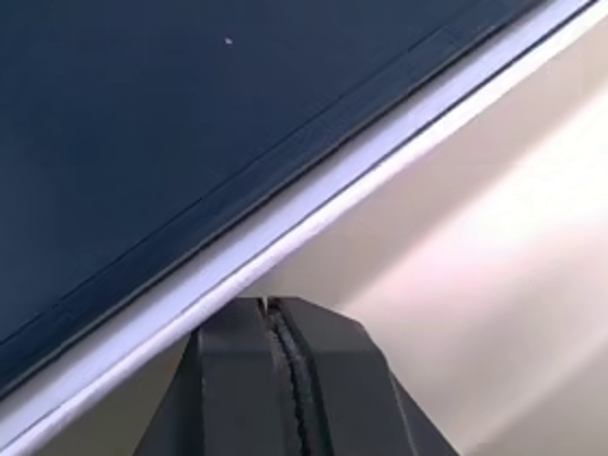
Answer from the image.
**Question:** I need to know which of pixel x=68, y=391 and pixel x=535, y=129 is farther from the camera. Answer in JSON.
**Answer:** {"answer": "pixel x=535, y=129"}

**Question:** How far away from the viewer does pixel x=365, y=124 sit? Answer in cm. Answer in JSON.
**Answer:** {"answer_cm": 10.0}

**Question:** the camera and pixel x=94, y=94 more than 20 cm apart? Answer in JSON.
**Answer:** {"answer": false}

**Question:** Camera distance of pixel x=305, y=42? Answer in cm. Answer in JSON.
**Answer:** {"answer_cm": 10.0}

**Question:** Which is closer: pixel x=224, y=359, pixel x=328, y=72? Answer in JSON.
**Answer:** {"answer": "pixel x=224, y=359"}

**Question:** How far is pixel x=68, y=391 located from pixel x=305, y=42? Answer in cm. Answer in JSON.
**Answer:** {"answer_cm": 4.7}

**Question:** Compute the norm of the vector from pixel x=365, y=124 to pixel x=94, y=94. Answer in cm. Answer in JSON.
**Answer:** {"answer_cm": 3.1}

